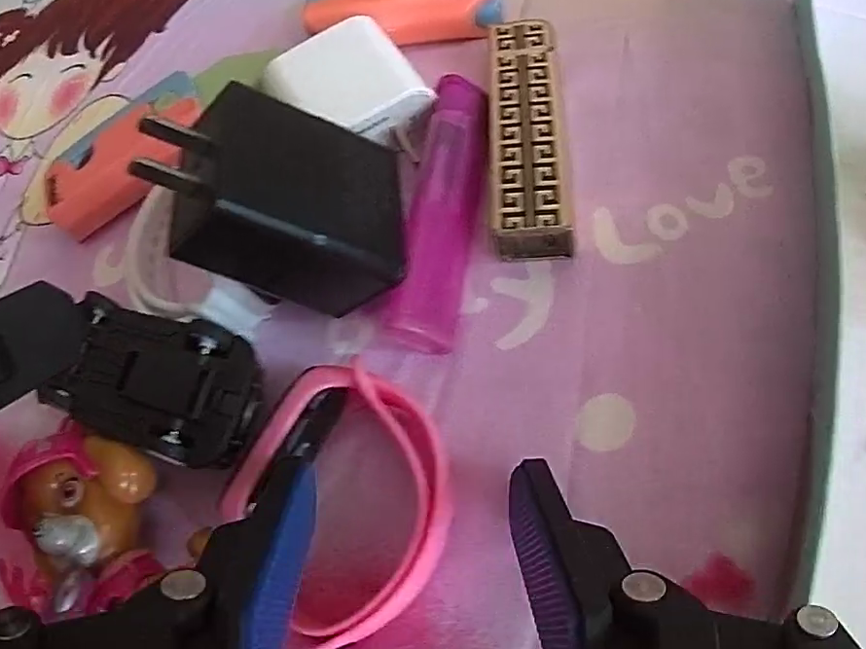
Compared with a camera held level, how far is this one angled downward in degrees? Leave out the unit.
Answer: 65
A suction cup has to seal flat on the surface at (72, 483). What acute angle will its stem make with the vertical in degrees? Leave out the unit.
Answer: 34
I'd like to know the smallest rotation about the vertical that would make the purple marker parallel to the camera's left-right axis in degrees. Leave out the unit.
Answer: 78
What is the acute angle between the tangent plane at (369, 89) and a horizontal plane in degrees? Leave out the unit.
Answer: 6
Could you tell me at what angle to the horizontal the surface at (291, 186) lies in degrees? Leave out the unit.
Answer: 53
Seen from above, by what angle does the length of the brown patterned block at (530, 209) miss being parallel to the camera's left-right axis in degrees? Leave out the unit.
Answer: 87
